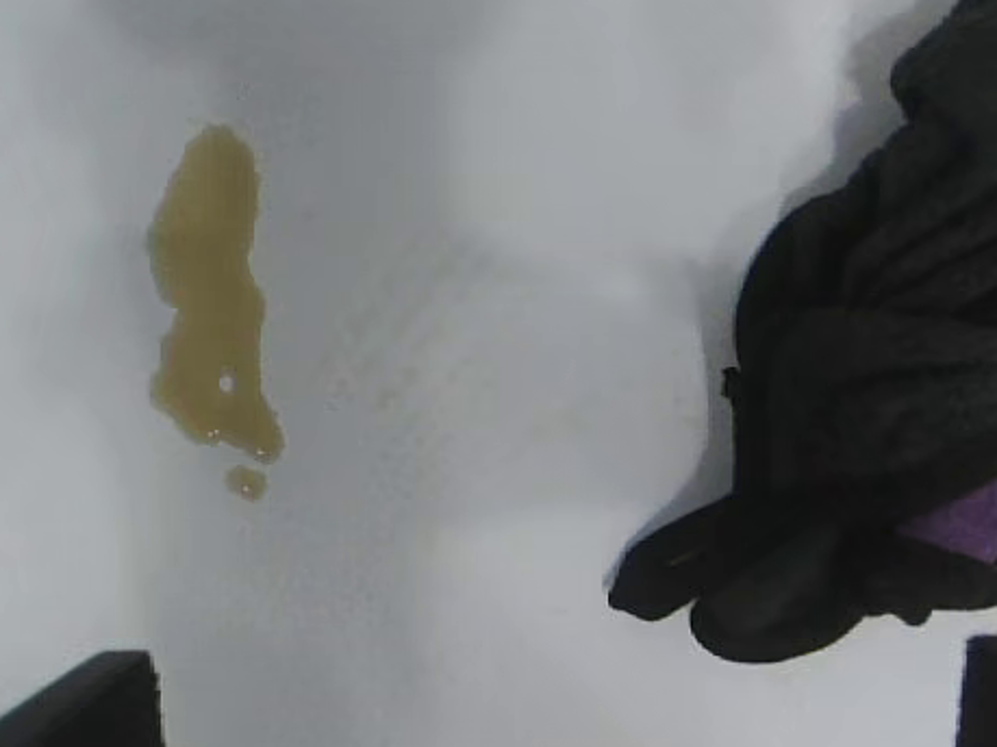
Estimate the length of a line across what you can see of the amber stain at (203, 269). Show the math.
Physical span ≈ 7.6 cm
Endpoints: (191, 139), (220, 444)
Span in the image = √((220 − 191)² + (444 − 139)²) = 306 px
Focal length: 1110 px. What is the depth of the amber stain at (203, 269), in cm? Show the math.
Distance = focal length × physical span / span in the image = 1110 × 7.6 / 306 = 27.6 cm
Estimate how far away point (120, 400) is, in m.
0.293
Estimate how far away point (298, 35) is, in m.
0.265
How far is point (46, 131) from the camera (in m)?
0.288
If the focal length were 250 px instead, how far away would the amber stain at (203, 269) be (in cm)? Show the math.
Distance = focal length × physical span / span in the image = 250 × 7.6 / 306 = 6.2 cm
